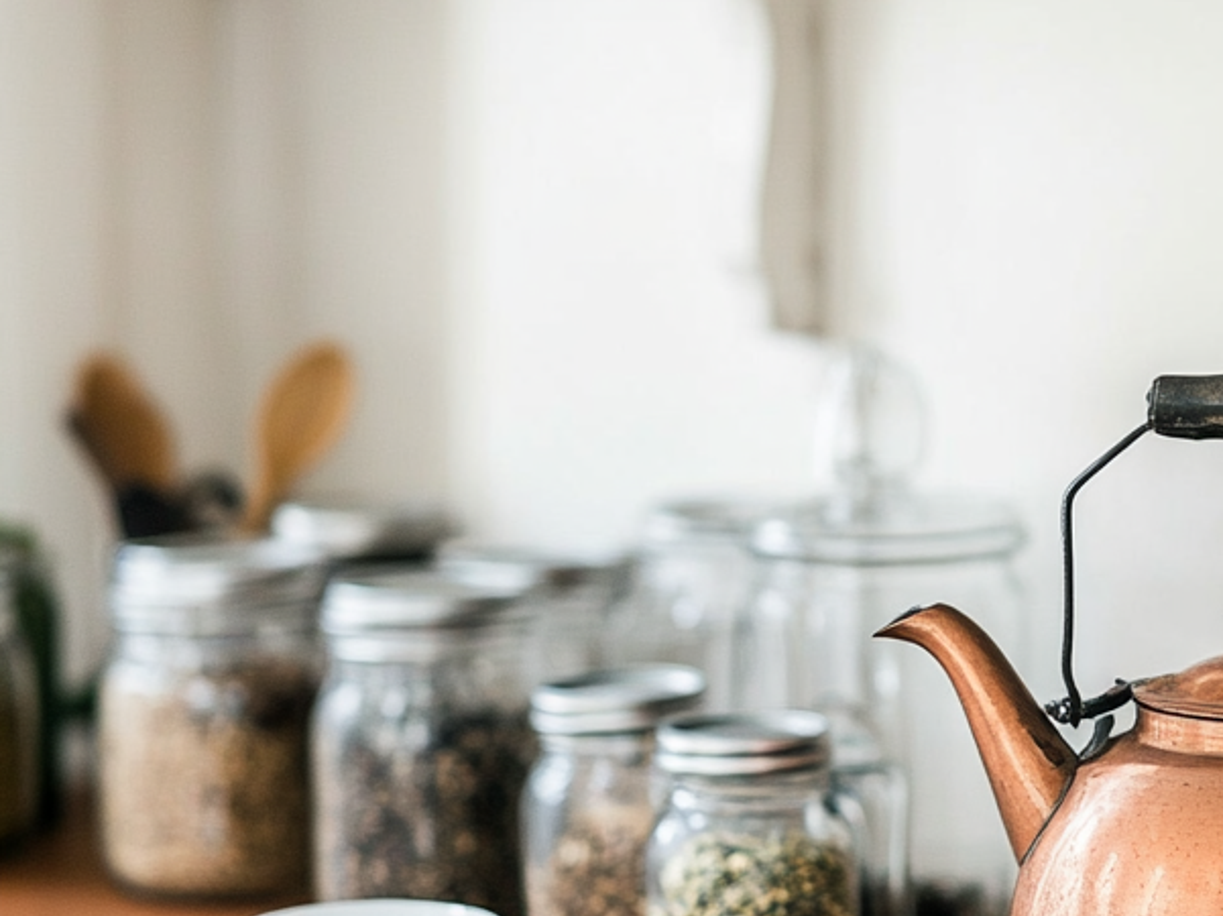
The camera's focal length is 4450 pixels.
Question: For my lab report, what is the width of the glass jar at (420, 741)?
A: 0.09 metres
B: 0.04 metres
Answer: A

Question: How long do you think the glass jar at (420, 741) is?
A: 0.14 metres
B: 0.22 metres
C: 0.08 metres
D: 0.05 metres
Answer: A

